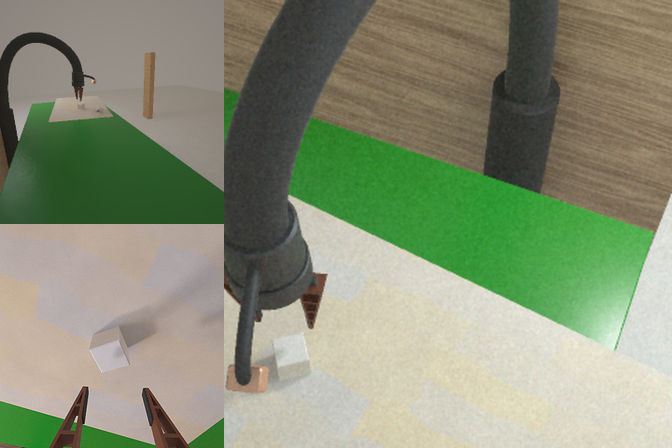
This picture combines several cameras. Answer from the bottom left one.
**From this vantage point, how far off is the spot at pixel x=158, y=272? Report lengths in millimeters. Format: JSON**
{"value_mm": 149}

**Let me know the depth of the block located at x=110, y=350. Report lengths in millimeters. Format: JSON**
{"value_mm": 152}

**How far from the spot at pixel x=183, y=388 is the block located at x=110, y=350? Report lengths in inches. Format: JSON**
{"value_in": 5.7}

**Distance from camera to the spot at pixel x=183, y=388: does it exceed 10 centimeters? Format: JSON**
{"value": true}

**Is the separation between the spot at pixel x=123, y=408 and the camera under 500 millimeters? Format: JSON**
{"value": true}

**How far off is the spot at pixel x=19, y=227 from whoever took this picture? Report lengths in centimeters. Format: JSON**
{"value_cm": 12.9}

